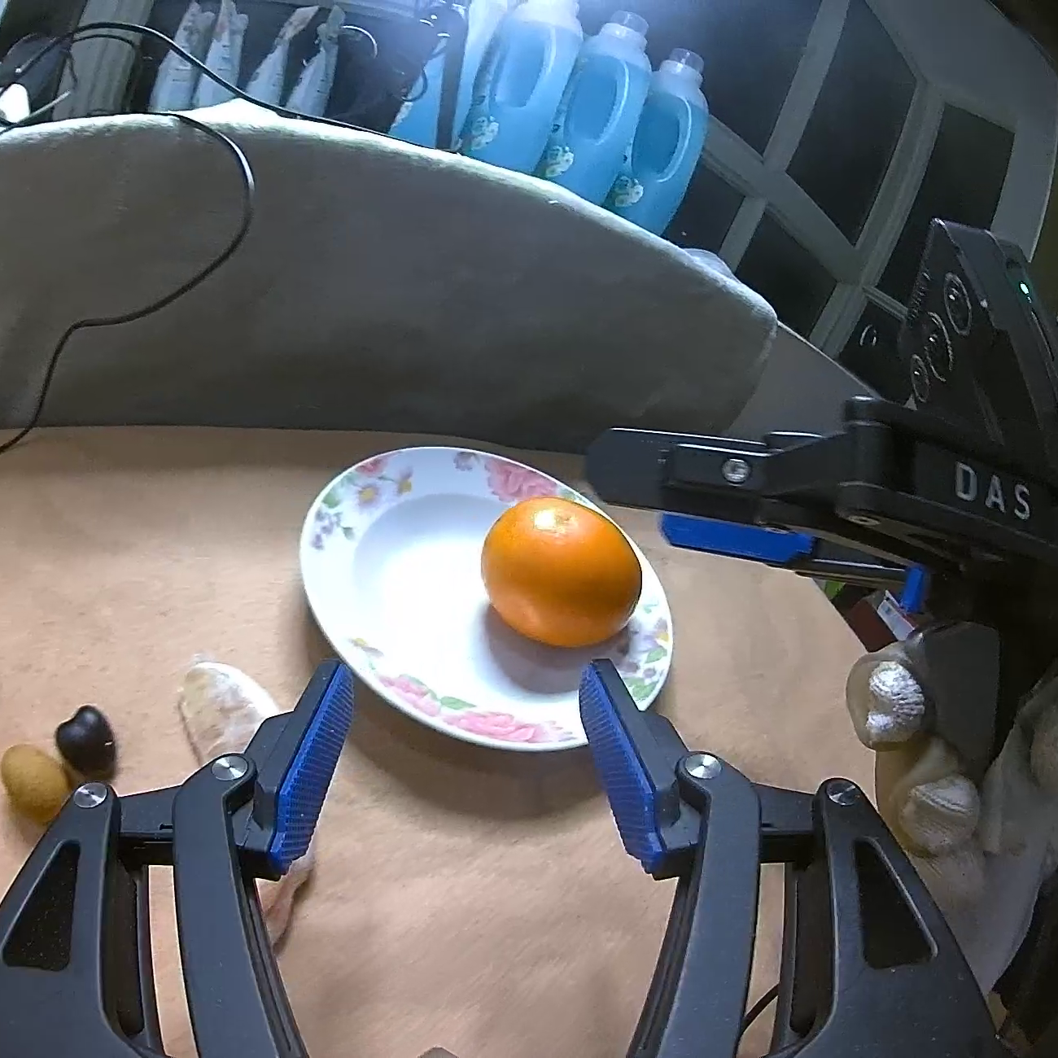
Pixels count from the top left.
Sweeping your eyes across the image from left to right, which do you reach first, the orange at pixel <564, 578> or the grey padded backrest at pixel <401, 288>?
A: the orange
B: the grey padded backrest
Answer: B
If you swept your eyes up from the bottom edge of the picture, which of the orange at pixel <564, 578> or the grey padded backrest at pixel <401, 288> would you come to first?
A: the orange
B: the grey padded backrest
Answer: A
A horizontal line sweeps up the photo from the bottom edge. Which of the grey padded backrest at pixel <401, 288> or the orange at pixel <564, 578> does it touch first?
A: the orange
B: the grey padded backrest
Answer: A
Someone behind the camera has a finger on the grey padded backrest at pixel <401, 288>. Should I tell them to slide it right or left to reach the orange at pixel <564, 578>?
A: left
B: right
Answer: B
